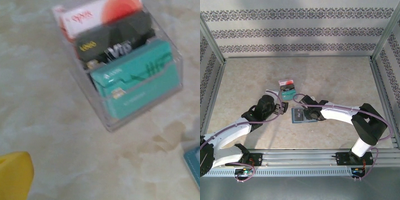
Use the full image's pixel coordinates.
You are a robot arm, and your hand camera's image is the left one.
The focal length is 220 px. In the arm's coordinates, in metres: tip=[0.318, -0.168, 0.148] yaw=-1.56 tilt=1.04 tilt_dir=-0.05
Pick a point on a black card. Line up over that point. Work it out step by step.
Black card: at (115, 38)
Going straight down, the gripper lands at: (118, 199)
Gap right in the image ≈ -0.011 m
Gap up in the image ≈ 0.146 m
Image right, in the arm's axes = (cos(yaw), sin(yaw)) = (cos(-1.56), sin(-1.56)) = (0.011, -1.000)
Image up, in the arm's axes = (-sin(yaw), cos(yaw)) = (1.000, 0.011)
Move = gap right × image right + gap up × image up = -0.011 × (0.011, -1.000) + 0.146 × (1.000, 0.011) = (0.146, 0.013) m
Target = tip + move = (0.318, -0.168) + (0.146, 0.013) = (0.464, -0.155) m
Length of the move = √(0.146² + 0.013²) = 0.147 m
Lined up before the move (within 0.02 m)? 0.147 ≥ 0.02, so no
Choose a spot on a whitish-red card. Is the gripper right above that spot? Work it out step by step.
Whitish-red card: at (103, 11)
Going straight down, the gripper lands at: (118, 199)
Gap right in the image ≈ -0.026 m
Gap up in the image ≈ 0.168 m
Image right, in the arm's axes = (cos(yaw), sin(yaw)) = (cos(-1.56), sin(-1.56)) = (0.011, -1.000)
Image up, in the arm's axes = (-sin(yaw), cos(yaw)) = (1.000, 0.011)
Move = gap right × image right + gap up × image up = -0.026 × (0.011, -1.000) + 0.168 × (1.000, 0.011) = (0.168, 0.028) m
Target = tip + move = (0.318, -0.168) + (0.168, 0.028) = (0.486, -0.140) m
Length of the move = √(0.168² + 0.028²) = 0.170 m
Lined up (within 0.02 m)? 0.170 ≥ 0.02, so no
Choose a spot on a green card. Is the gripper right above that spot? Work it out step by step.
Green card: at (137, 80)
Going straight down, the gripper lands at: (118, 199)
Gap right in the image ≈ 0.014 m
Gap up in the image ≈ 0.108 m
Image right, in the arm's axes = (cos(yaw), sin(yaw)) = (cos(-1.56), sin(-1.56)) = (0.011, -1.000)
Image up, in the arm's axes = (-sin(yaw), cos(yaw)) = (1.000, 0.011)
Move = gap right × image right + gap up × image up = 0.014 × (0.011, -1.000) + 0.108 × (1.000, 0.011) = (0.108, -0.013) m
Target = tip + move = (0.318, -0.168) + (0.108, -0.013) = (0.426, -0.181) m
Length of the move = √(0.108² + (-0.013)²) = 0.109 m
Lined up (within 0.02 m)? 0.109 ≥ 0.02, so no
